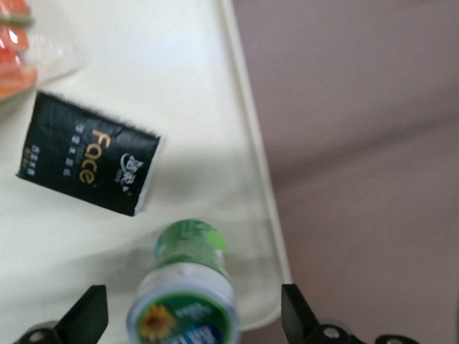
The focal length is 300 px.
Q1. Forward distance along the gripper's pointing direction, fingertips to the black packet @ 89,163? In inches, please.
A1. The black packet @ 89,163: 0.9 in.

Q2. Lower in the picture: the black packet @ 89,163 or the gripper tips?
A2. In the picture, the gripper tips appear lower than the black packet @ 89,163.

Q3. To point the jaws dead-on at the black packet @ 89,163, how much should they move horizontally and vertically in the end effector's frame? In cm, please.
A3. You'd move 6.2 cm to the left and 6.3 cm up.

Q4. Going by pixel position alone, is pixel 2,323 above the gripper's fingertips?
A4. No.

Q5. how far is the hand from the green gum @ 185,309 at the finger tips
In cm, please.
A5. Around 2.0 cm, I'd say.

